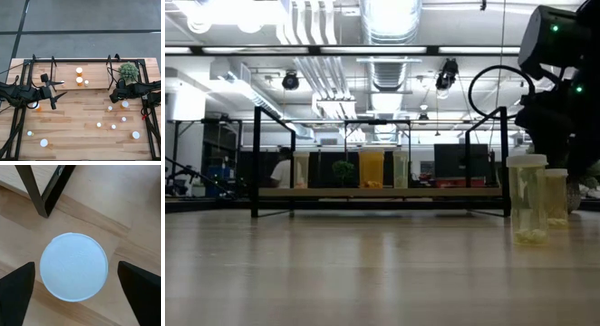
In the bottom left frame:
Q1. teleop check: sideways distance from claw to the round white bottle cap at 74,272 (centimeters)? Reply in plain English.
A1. Roughly 0.6 centimeters left.

